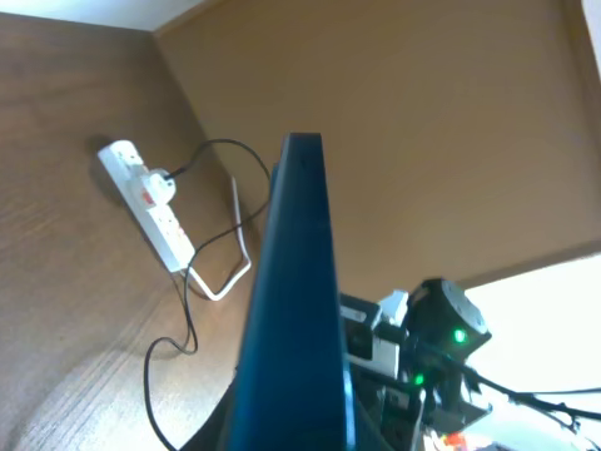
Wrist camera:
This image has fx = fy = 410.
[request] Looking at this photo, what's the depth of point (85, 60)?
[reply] roughly 624 mm
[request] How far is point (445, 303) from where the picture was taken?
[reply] roughly 352 mm
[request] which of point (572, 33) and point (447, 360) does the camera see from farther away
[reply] point (572, 33)
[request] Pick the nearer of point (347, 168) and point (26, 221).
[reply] point (26, 221)
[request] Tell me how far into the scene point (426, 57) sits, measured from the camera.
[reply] roughly 844 mm
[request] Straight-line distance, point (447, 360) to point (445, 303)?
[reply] roughly 51 mm
